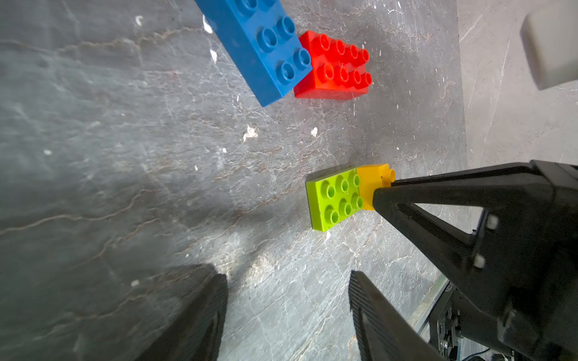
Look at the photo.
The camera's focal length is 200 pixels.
Query: Using the usual image convention with the origin at the top-left corner, which has a greater row index: the blue brick seen at (253, 26) or the lime green brick seen at (336, 201)? Format: JSON
Result: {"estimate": "the lime green brick"}
Query: After a vertical flip (top swapped with bottom), which half of the image would the yellow brick seen at (376, 174) be in, left or right? Format: JSON
Result: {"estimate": "right"}
Query: Suppose two copies of the yellow brick seen at (376, 174) slid sideways at the same speed in opposite directions. Which way, right or left, is the one that exits the photo last going? Format: JSON
Result: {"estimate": "left"}
Query: Suppose a sound pulse were emitted from the camera. Which would it hit sooner, the lime green brick seen at (336, 201) or the blue brick seen at (253, 26)? Format: JSON
Result: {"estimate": "the blue brick"}
Query: When rendering a z-buffer whose values increase with distance from the camera, which has the larger value, the yellow brick seen at (376, 174) or the blue brick seen at (253, 26)? Format: JSON
Result: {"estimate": "the yellow brick"}
